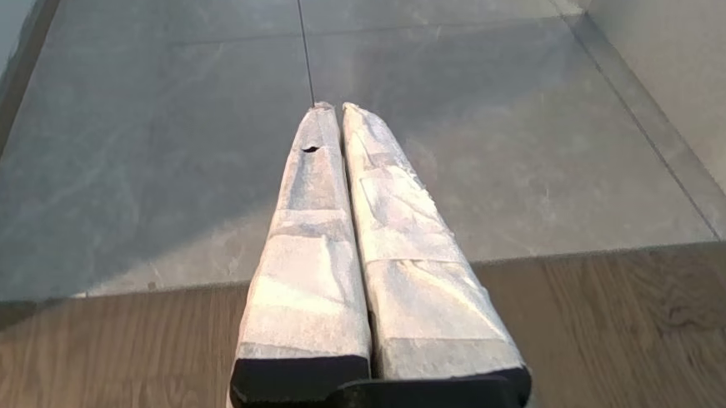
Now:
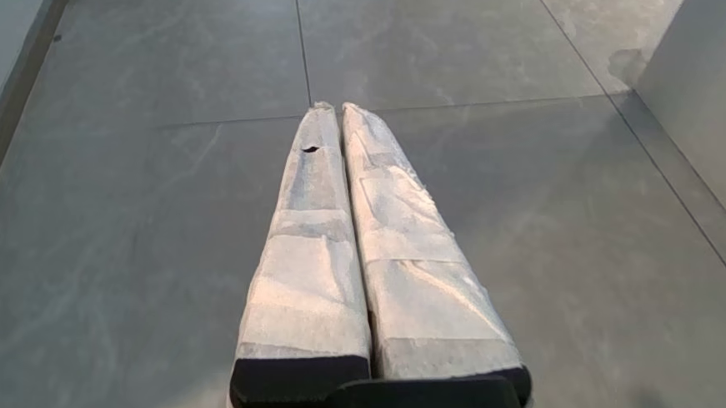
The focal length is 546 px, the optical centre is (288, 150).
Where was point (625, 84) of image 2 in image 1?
[579, 8]
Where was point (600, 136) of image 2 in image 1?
[554, 48]
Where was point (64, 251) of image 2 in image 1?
[91, 137]
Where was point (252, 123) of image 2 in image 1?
[251, 40]
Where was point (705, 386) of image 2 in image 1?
[625, 226]
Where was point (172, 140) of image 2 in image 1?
[181, 54]
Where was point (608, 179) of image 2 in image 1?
[559, 80]
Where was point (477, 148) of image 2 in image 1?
[446, 58]
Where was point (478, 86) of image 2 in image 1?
[450, 10]
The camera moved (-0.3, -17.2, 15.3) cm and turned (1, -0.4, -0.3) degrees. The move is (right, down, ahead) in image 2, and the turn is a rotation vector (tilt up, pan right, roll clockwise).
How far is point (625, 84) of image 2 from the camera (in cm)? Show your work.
In image 1: (579, 8)
Lens distortion: small
Corrected for the turn = (579, 8) rotated by (-1, 0.4, 0.3) degrees = (583, 19)
Parallax in y = 19 − 84 = -65 px
Pixels from centre = 19 − 150 = -131 px
Depth = (focal length × move down − pixels from centre × move ahead) / parallax = (546 × (-17.2) − (-131) × 15.3) / (-65) = (-9391.2 − (-2004.3)) / (-65) = -7386.9 / (-65) = 113.6 cm
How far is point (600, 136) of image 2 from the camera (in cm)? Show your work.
In image 1: (554, 48)
Lens distortion: small
Corrected for the turn = (554, 48) rotated by (-1, 0.4, 0.3) degrees = (558, 59)
Parallax in y = 59 − 136 = -77 px
Pixels from centre = 59 − 150 = -91 px
Depth = (focal length × move down − pixels from centre × move ahead) / parallax = (546 × (-17.2) − (-91) × 15.3) / (-77) = (-9391.2 − (-1392.3)) / (-77) = -7998.9 / (-77) = 103.9 cm
